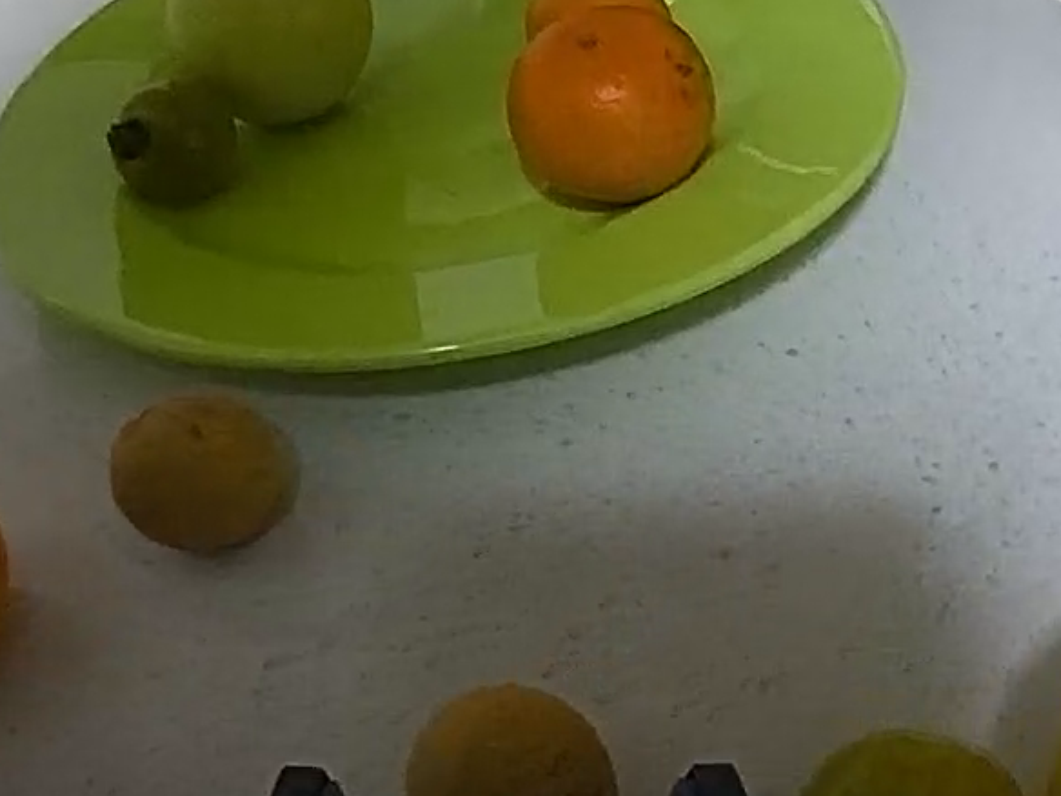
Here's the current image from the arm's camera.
Question: Depth to the lime-green plate near x=382, y=231, please. [cm]
Answer: Looks like 23.0 centimetres.

Question: Planning a pinch grasp on the orange near x=614, y=109: how wide is it? [cm]
Answer: Around 4.1 centimetres across.

Question: Tell me if the brown speckled fruit near x=200, y=469 would slide into a 8 centimetres opening without touching the sides. Return a boolean.
Answer: true

